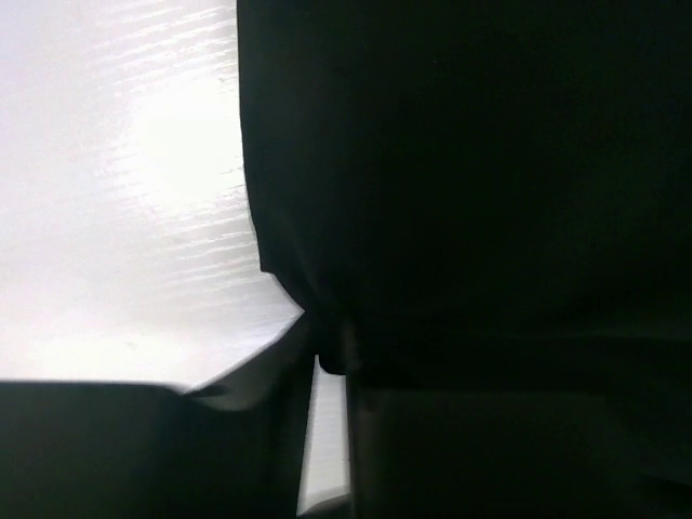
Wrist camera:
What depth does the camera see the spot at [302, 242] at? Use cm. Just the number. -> 13.4
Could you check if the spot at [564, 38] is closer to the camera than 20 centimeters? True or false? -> True
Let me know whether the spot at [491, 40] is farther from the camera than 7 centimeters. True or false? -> True
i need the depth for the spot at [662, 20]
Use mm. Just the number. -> 105
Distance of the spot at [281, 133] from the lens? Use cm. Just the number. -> 12.1
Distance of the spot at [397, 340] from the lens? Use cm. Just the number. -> 14.5
